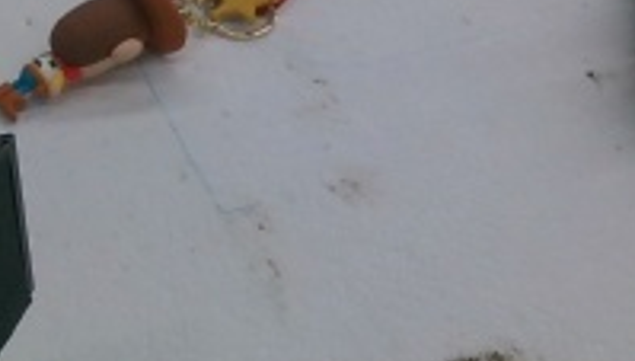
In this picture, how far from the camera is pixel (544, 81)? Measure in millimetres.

It's 282 mm away.

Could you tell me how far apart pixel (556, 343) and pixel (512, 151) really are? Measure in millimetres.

Somewhere around 76 mm.

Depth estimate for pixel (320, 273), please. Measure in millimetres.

Estimated at 203 mm.

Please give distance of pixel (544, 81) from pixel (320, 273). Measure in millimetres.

About 138 mm.

